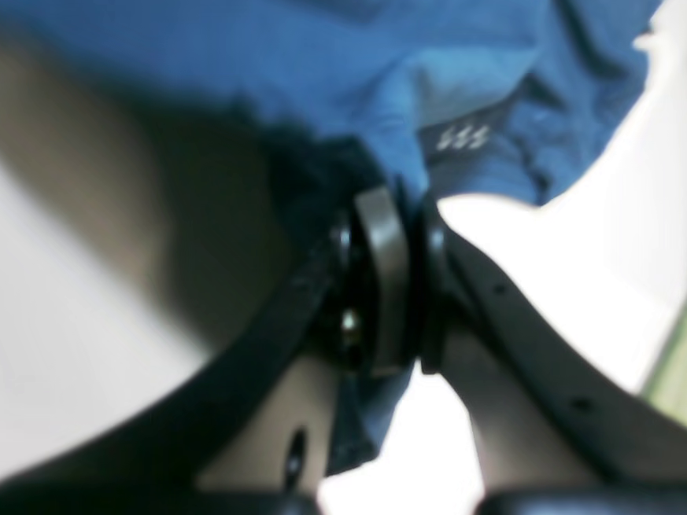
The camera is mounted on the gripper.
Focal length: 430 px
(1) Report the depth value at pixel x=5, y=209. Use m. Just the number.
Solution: 0.190
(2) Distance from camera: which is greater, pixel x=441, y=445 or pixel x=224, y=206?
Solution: pixel x=441, y=445
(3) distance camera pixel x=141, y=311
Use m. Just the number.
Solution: 0.209
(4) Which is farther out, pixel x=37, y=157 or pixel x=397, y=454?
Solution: pixel x=397, y=454
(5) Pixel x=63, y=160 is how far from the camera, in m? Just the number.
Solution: 0.197
